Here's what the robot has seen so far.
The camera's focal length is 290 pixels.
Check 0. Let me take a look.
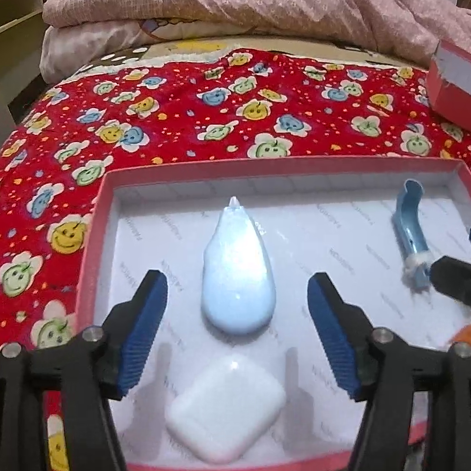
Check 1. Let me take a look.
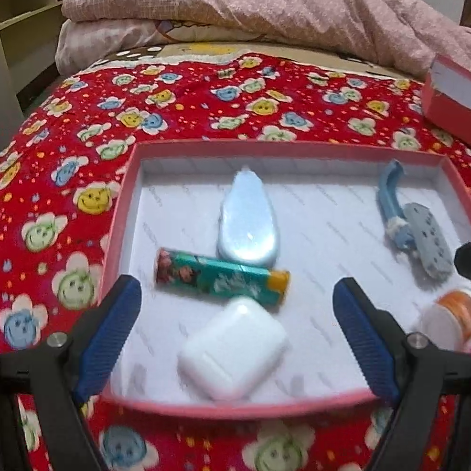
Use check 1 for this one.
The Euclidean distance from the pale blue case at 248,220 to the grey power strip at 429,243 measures 141mm.
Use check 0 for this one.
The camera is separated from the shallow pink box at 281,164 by 188mm.
